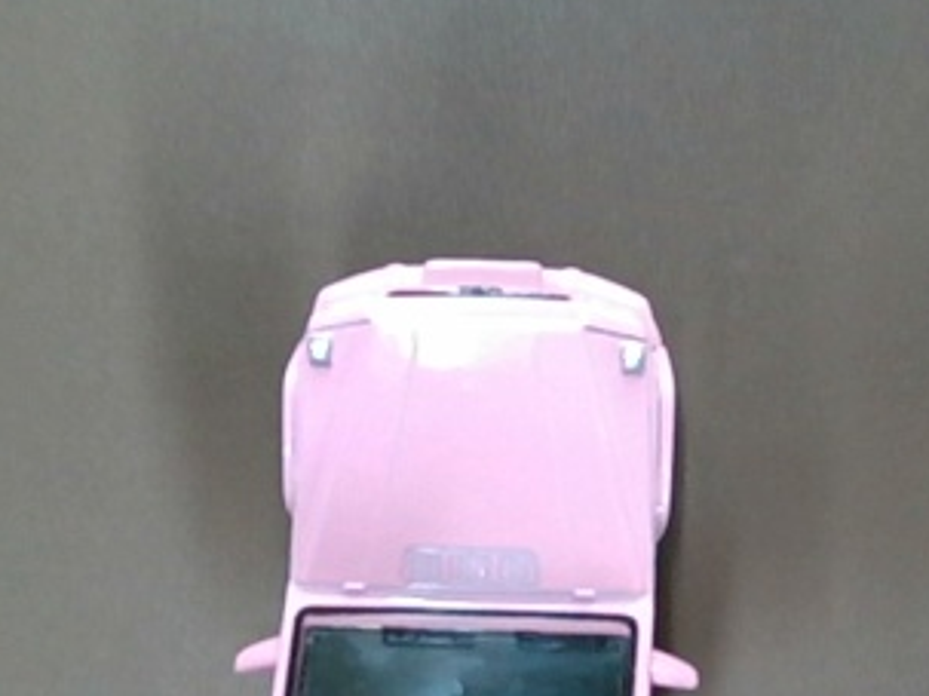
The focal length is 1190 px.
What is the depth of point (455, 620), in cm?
14.5
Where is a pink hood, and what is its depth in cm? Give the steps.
Pixel: (476, 455)
Edges: (292, 450), (657, 450)
Apparent span = 657 - 292 = 365 px
Actual span ~ 4.6 cm
Distance = focal length * actual span / apparent span = 1190 * 4.6 / 365 = 15.0 cm
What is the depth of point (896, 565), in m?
0.18
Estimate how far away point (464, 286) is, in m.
0.15
